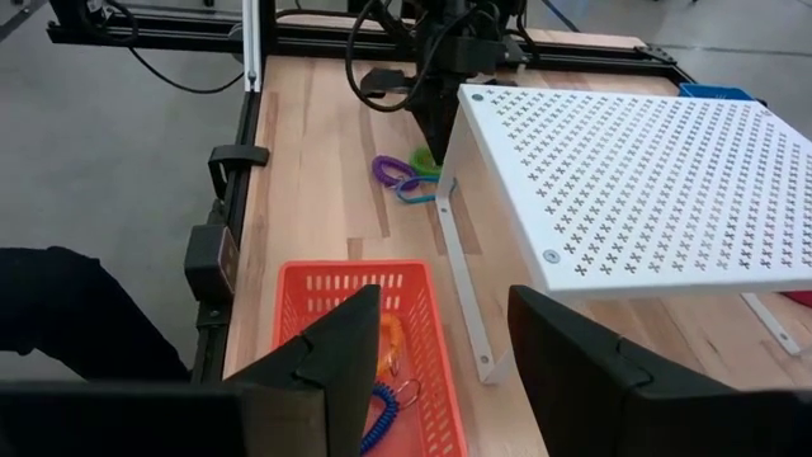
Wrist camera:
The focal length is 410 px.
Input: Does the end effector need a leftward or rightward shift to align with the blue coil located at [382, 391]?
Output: left
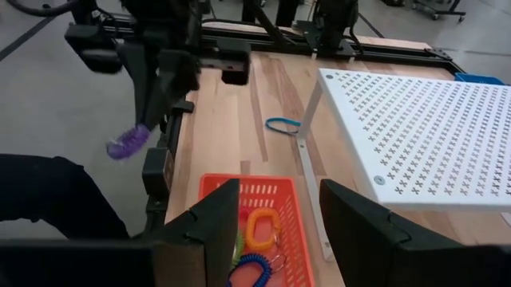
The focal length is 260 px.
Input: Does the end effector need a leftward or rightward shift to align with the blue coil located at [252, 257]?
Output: left
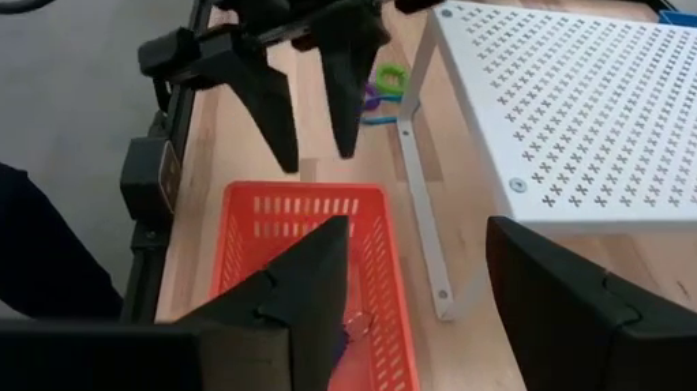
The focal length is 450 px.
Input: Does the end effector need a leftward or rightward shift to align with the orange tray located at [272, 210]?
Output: left
